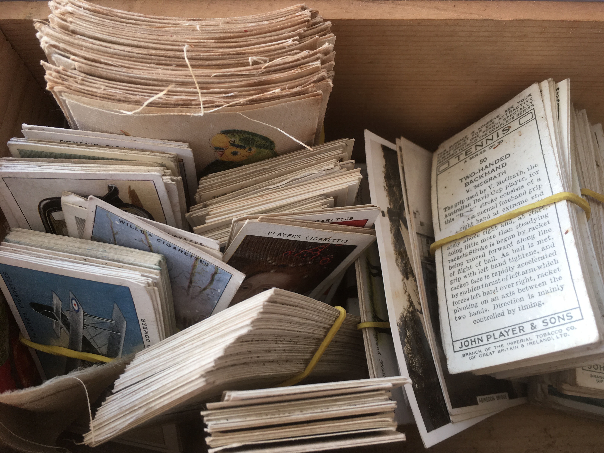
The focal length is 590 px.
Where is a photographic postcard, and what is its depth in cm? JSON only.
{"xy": [406, 296], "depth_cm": 15.8}
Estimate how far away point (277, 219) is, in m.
0.138
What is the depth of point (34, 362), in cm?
16.2
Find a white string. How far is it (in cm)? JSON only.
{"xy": [279, 130], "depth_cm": 14.6}
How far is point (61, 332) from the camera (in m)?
0.152
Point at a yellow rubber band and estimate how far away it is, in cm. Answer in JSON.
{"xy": [512, 215], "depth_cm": 14.8}
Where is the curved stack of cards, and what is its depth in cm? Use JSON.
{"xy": [229, 360], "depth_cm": 11.9}
